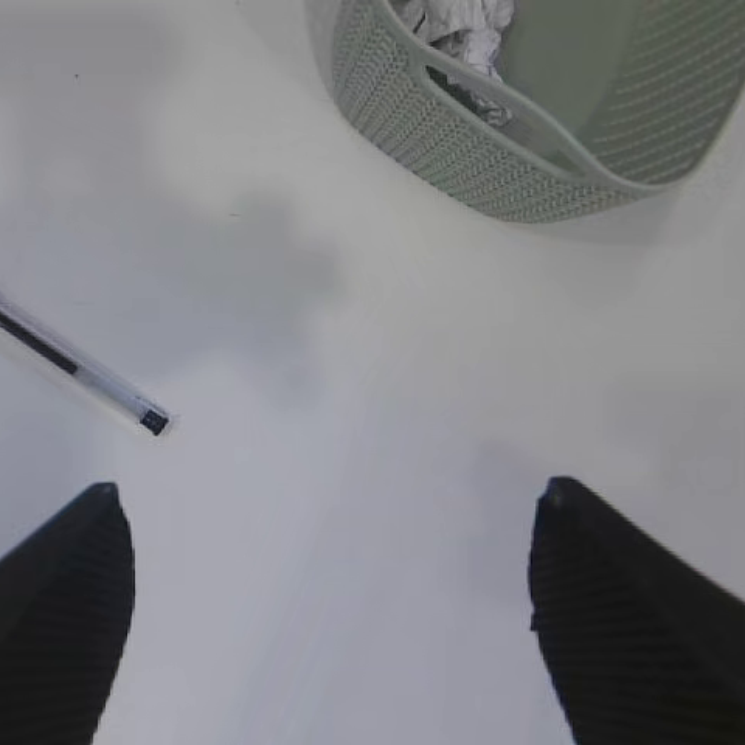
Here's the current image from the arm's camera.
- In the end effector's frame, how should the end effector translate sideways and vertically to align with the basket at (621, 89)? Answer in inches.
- The gripper should go 5.9 in right and 1.2 in up.
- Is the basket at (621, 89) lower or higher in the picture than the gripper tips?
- In the picture, the basket at (621, 89) appears higher than the gripper tips.
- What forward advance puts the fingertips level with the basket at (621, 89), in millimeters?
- That'd be 294 mm.
